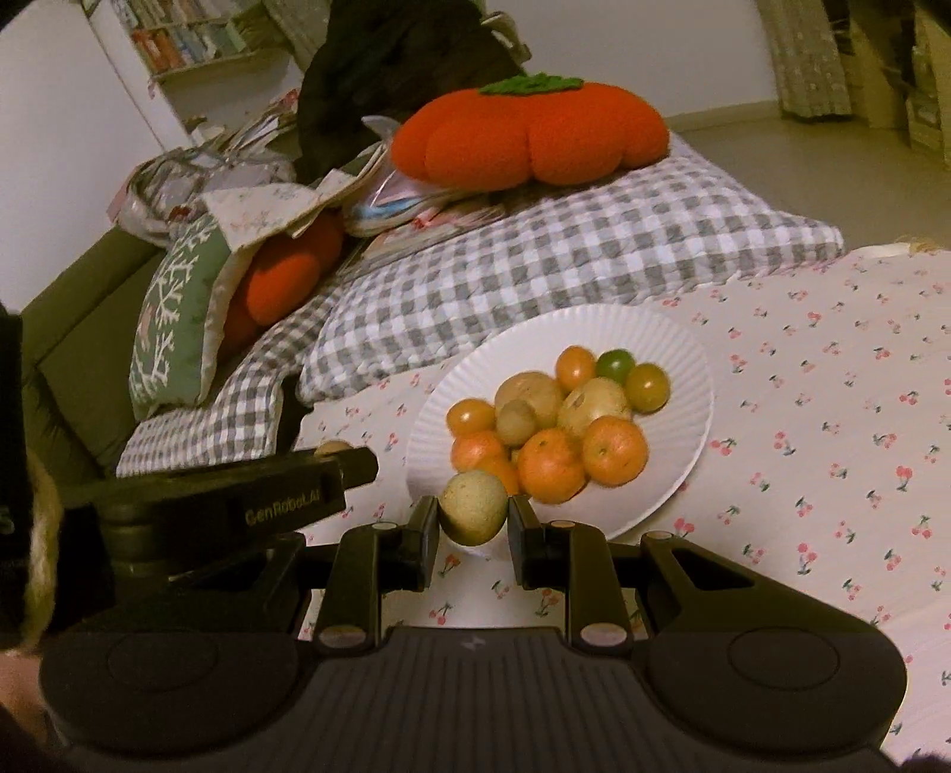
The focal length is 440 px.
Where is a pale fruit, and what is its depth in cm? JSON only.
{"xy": [474, 514], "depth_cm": 13.0}
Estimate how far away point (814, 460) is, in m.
0.203
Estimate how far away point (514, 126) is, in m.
0.405
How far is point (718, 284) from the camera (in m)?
0.342
